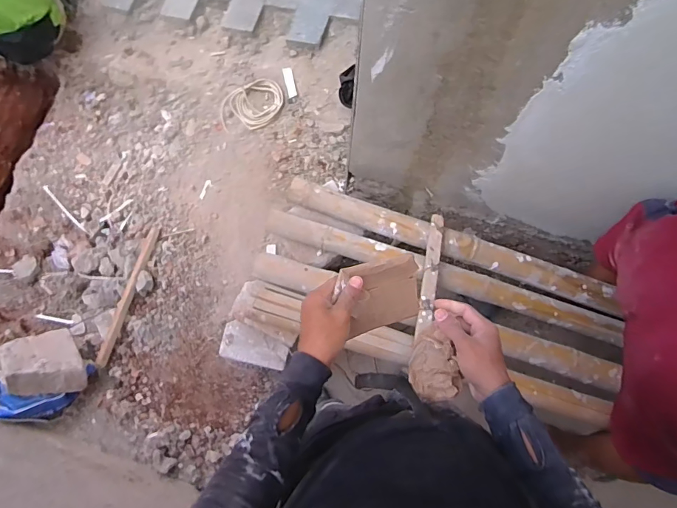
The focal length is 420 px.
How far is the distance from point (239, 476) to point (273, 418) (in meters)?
0.061

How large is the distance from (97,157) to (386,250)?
4.967 feet

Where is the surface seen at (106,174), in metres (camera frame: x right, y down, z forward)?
(-1.044, -0.359, 1.889)

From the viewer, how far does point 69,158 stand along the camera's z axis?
1932mm

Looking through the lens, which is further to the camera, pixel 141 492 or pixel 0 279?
pixel 0 279

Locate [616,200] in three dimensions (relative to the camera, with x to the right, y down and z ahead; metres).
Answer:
(0.714, -0.138, 1.077)

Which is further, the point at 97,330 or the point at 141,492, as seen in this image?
the point at 97,330

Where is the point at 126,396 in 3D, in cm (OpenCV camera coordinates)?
(-70.3, 47.5, 138.6)

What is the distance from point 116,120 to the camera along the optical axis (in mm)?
1985

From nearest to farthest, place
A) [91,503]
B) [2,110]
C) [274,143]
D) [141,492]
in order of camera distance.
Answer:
[91,503] < [141,492] < [274,143] < [2,110]

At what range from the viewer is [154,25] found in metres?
1.996

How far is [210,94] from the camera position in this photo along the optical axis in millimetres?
1844

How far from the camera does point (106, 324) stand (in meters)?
1.504

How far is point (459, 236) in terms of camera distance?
1.151 m

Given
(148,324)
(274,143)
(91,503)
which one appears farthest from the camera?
(274,143)

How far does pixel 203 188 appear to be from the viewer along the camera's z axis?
1.691m

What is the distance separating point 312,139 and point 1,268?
1.442m

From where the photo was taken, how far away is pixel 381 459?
384 mm

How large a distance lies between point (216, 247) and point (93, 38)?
4.292 feet

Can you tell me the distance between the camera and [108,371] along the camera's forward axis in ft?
4.665

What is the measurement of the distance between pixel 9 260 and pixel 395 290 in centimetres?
195.1

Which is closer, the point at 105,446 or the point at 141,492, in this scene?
the point at 141,492

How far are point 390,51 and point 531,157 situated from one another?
0.444m
